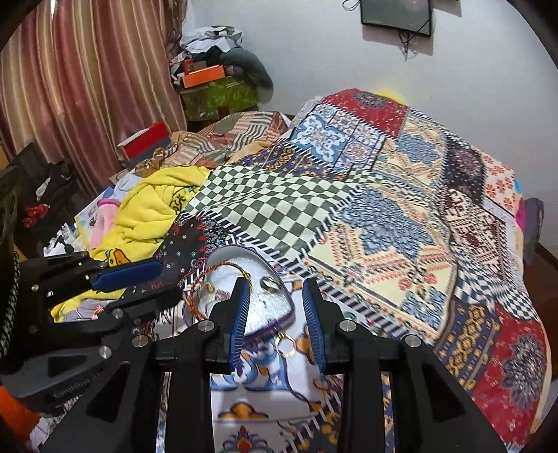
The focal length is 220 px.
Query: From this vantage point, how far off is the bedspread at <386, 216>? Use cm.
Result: roughly 25.4 centimetres
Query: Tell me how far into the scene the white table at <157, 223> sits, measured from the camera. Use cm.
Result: not in view
